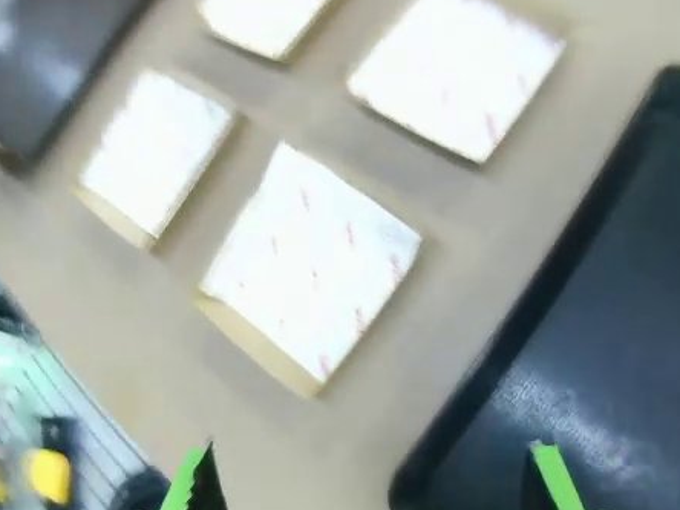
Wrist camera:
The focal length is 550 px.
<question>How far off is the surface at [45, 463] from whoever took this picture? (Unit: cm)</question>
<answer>60.8 centimetres</answer>
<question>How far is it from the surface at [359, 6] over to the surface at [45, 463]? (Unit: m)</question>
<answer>0.642 metres</answer>
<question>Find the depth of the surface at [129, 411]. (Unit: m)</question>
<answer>0.449 metres</answer>
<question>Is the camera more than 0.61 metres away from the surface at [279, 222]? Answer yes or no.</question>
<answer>no</answer>
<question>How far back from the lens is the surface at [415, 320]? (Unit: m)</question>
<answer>0.387 metres</answer>
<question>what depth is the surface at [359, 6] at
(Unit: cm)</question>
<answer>47.0 centimetres</answer>
